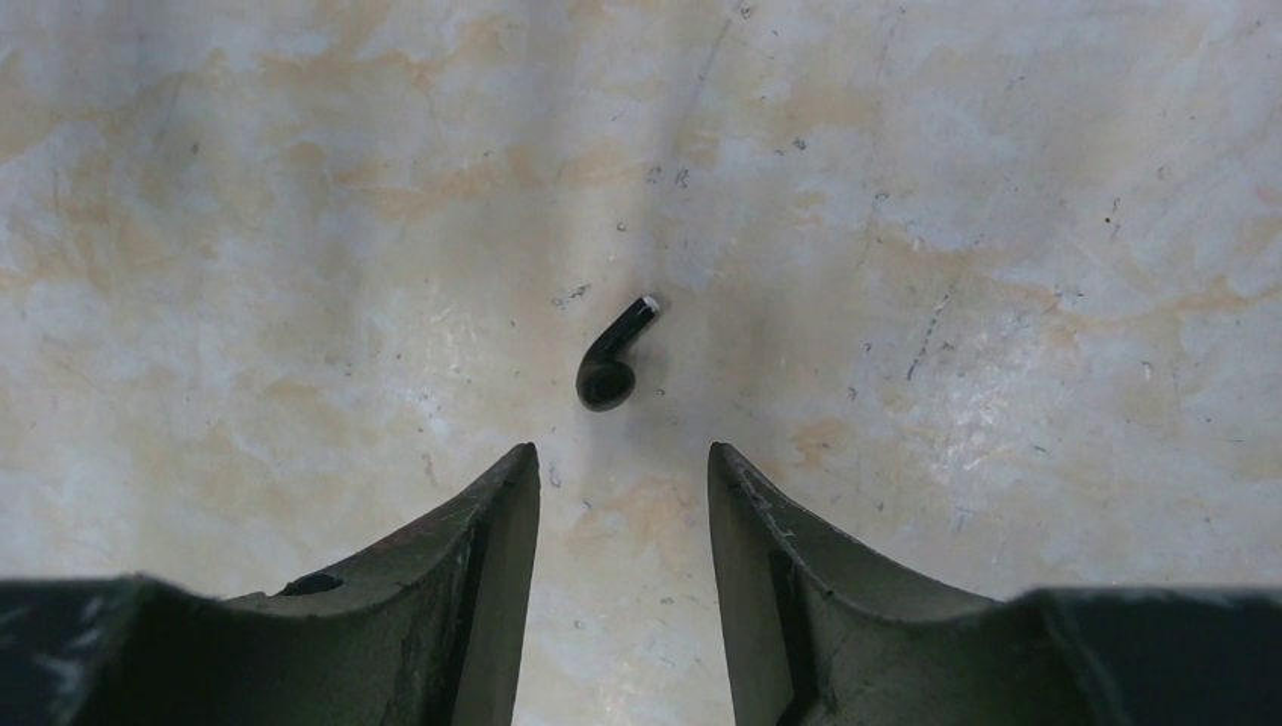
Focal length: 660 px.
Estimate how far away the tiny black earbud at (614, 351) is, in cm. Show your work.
Physical size ≈ 3.0 cm
Endpoints: (595, 410), (630, 305)
Apparent size = √((630 - 595)² + (410 - 305)²) = 111 px
Depth = focal length · physical size / apparent size = 660 · 3.0 / 111 = 17.8 cm
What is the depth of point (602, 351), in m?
0.172
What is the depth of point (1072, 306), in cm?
14.6
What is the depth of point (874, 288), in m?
0.155
